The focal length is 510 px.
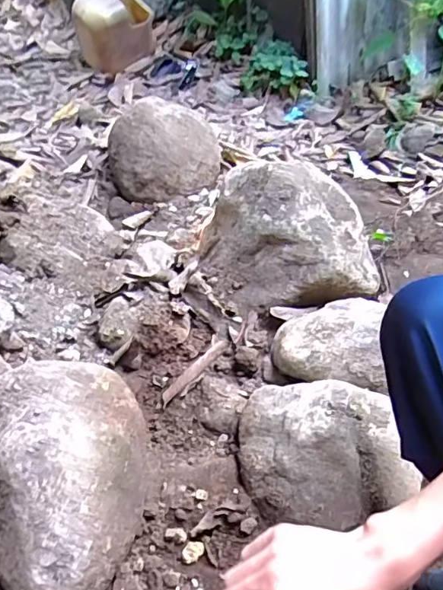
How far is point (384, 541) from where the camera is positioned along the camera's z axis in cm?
36.7

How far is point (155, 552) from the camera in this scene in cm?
64.8

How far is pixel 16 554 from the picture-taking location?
51.8 cm

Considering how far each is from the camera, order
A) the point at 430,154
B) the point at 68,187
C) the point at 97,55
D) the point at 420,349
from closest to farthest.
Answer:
the point at 420,349, the point at 68,187, the point at 430,154, the point at 97,55

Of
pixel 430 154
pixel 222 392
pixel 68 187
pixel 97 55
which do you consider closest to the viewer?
pixel 222 392

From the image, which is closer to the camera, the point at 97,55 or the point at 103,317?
the point at 103,317

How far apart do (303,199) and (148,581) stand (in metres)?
0.631

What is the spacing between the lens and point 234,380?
0.816 metres

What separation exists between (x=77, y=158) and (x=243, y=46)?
637 millimetres

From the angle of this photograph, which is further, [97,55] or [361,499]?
[97,55]

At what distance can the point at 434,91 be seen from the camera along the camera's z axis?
1468mm

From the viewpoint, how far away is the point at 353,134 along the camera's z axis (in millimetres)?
1397

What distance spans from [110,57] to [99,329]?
1037 millimetres

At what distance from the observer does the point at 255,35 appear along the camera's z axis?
1582 mm

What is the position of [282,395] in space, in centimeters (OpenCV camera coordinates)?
(8.7, 14.4, 71.1)

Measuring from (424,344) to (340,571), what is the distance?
223mm

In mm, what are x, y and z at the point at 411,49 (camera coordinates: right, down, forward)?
(523, -673, 1427)

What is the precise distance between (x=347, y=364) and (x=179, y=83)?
1.109 metres

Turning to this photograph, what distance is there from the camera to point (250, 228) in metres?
0.867

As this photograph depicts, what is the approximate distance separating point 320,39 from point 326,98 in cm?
15.4

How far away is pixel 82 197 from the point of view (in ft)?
3.816

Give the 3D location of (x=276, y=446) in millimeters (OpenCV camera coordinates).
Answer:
(74, 202, 661)

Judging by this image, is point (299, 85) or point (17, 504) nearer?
point (17, 504)
